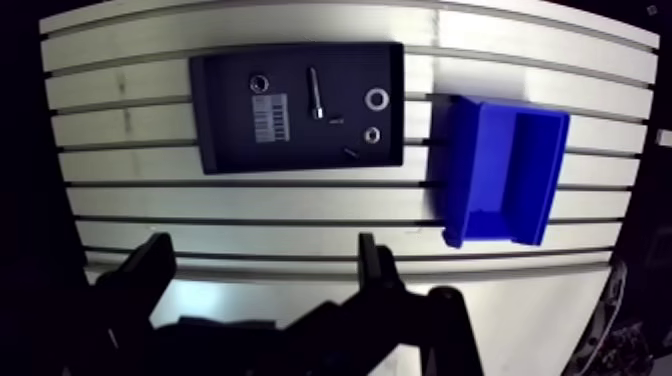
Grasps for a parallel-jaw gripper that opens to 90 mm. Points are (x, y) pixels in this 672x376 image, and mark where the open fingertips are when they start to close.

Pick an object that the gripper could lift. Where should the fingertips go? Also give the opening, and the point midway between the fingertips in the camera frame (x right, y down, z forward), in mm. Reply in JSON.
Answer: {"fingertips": [[438, 177], [484, 177]], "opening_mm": 52, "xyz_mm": [133, -22, 378]}

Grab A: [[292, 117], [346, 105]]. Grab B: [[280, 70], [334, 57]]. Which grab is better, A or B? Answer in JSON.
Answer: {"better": "A", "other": "slips"}

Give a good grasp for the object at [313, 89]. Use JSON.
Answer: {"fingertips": [[302, 103], [330, 96]]}

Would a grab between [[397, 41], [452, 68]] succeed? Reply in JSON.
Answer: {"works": false, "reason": "off_balance"}

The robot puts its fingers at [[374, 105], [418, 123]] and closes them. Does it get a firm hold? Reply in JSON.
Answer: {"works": true}

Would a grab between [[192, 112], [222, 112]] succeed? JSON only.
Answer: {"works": true}

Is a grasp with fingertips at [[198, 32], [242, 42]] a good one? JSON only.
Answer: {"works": false, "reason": "misses"}

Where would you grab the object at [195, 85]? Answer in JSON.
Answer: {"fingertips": [[191, 140], [234, 141]]}

